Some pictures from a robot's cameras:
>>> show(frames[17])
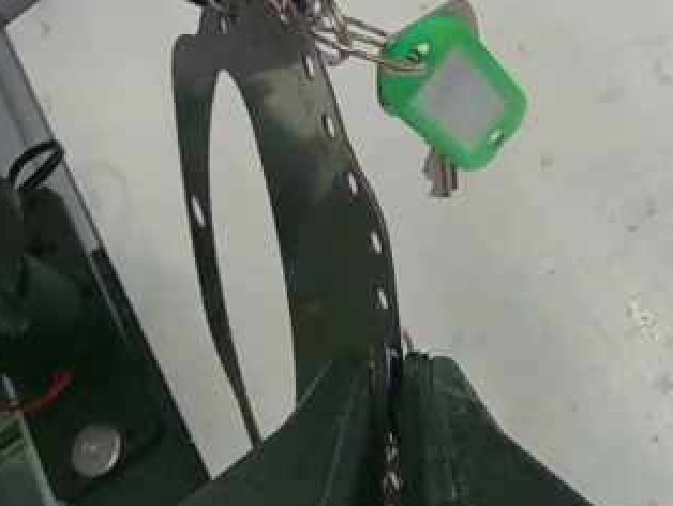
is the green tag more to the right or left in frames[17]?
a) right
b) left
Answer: a
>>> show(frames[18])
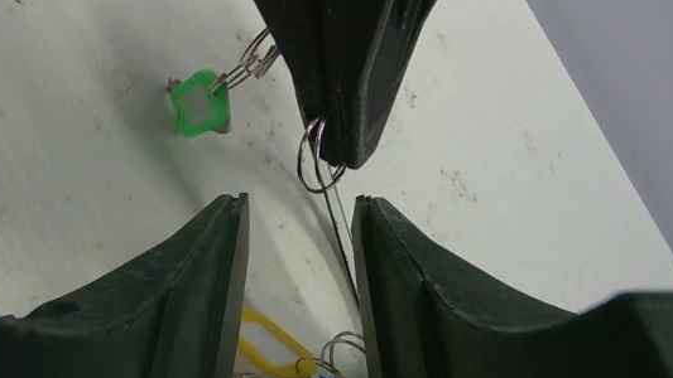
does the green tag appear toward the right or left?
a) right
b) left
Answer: b
